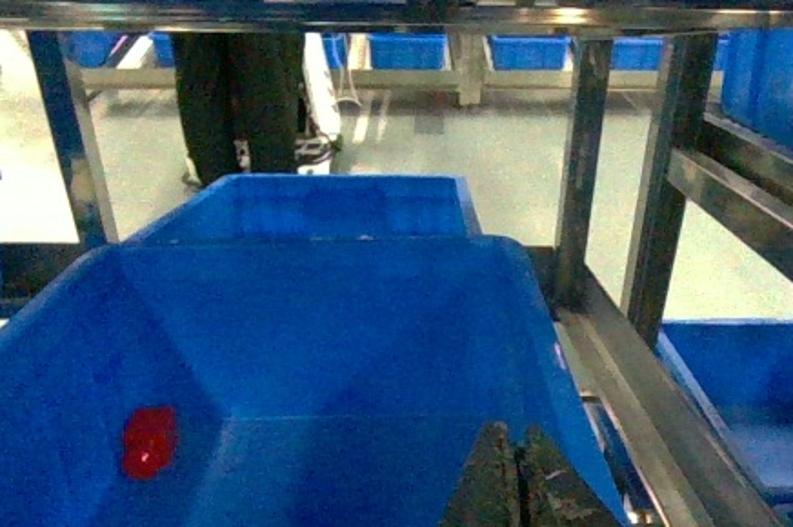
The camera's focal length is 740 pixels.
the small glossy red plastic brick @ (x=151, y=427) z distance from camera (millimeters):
561
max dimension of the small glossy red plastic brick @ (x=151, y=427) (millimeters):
54
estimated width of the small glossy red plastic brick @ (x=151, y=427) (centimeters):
3.7
